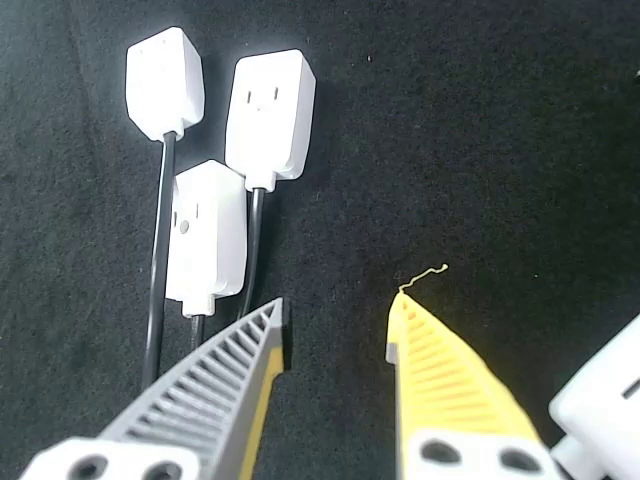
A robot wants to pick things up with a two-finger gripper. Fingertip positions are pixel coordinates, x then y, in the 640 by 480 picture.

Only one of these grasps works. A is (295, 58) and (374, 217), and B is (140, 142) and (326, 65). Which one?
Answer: B

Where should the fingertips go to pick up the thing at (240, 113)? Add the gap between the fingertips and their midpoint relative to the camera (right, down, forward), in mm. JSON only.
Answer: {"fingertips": [[146, 212], [299, 234]], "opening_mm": 69, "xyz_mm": [-36, -4, 178]}

